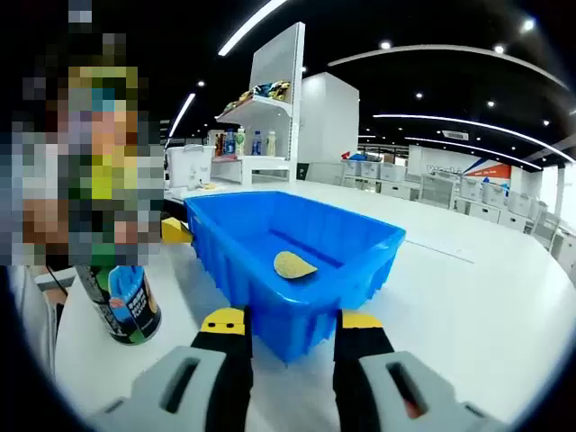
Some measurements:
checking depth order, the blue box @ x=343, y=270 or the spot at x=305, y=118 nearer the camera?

the blue box @ x=343, y=270

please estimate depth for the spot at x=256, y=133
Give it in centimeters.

roughly 131.8 centimeters

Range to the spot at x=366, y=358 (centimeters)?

roughly 5.3 centimeters

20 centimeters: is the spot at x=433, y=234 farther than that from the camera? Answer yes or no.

yes

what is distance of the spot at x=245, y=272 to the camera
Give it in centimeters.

roughly 9.6 centimeters

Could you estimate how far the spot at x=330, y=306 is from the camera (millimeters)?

roughly 93 millimeters

